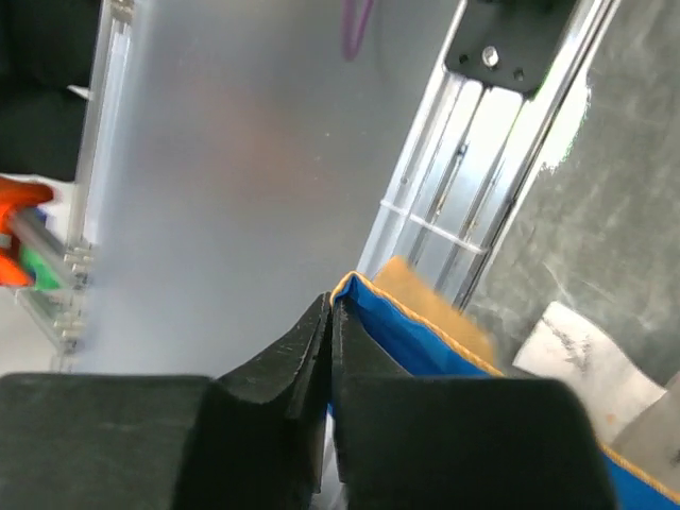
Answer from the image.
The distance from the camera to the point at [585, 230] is 0.266m.
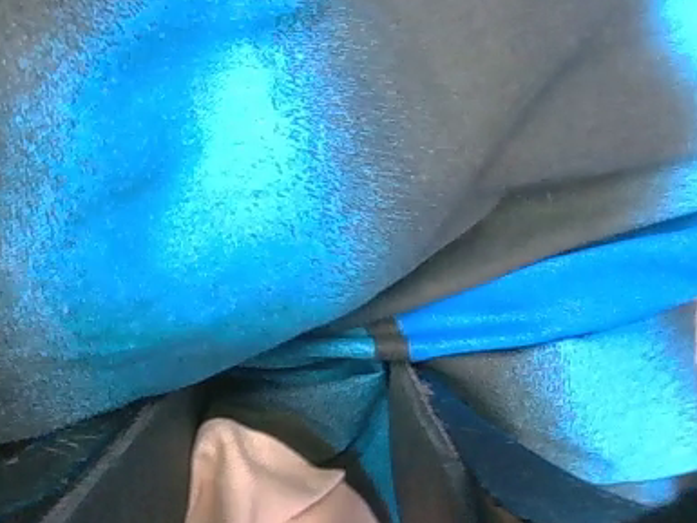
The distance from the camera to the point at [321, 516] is 0.129m.
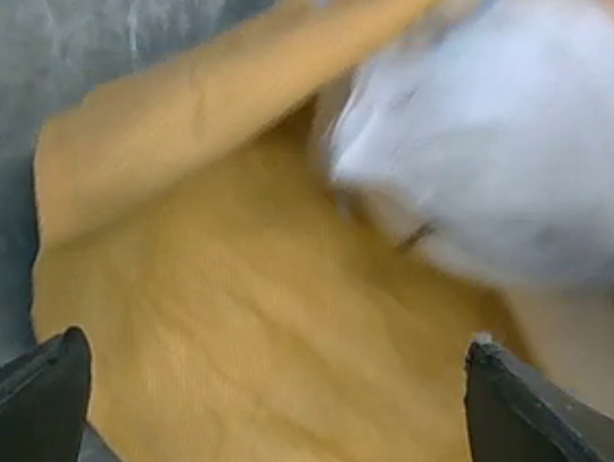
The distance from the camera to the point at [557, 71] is 0.285m.
